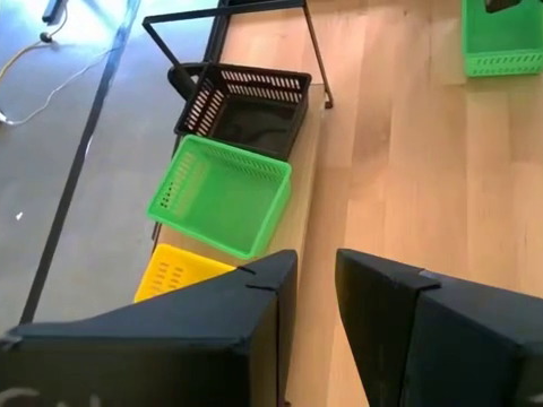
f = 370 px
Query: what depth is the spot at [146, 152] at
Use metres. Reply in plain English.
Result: The depth of the spot at [146, 152] is 1.68 m.
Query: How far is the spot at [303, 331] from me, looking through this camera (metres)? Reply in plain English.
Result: From the lens, the spot at [303, 331] is about 0.44 m away.
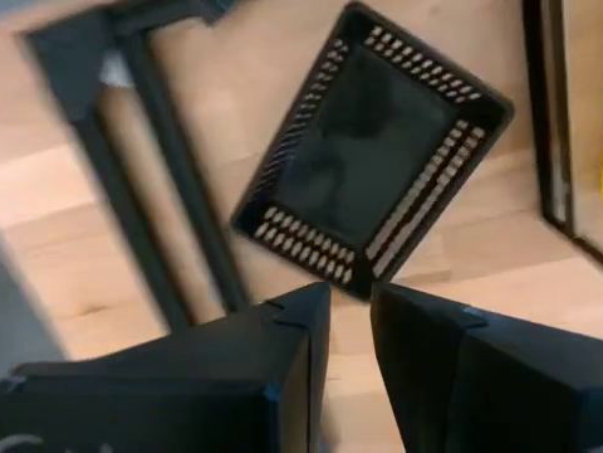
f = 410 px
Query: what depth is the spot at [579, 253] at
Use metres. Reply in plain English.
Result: The depth of the spot at [579, 253] is 0.31 m.
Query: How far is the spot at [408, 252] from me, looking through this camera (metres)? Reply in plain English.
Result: From the lens, the spot at [408, 252] is about 0.28 m away.
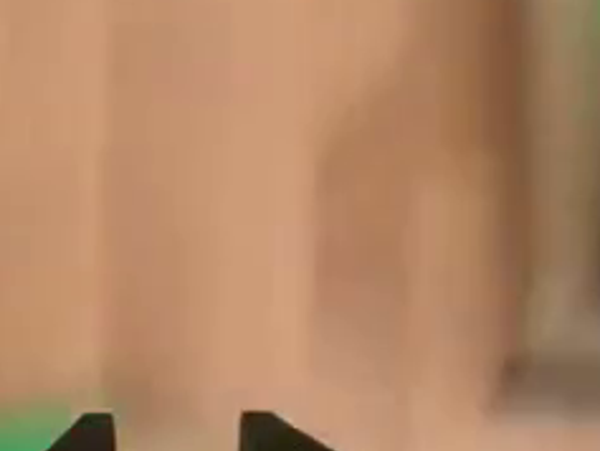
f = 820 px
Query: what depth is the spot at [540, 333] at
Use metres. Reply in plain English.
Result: The depth of the spot at [540, 333] is 0.41 m.
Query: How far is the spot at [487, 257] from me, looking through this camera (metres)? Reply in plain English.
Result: From the lens, the spot at [487, 257] is about 0.41 m away.
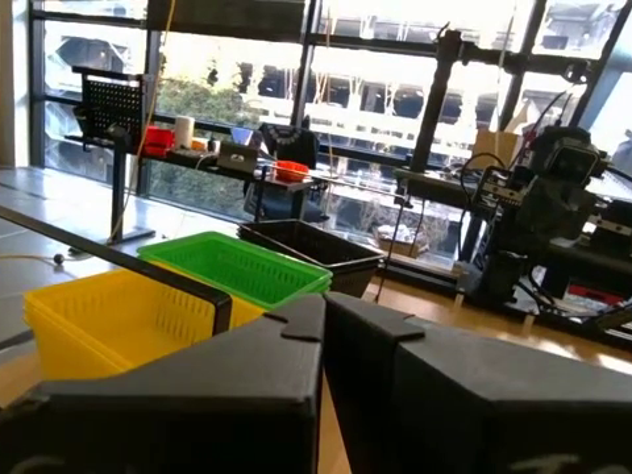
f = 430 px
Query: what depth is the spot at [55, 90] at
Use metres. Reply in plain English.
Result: The depth of the spot at [55, 90] is 3.78 m.
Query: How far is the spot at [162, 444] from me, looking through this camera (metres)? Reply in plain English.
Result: From the lens, the spot at [162, 444] is about 0.04 m away.
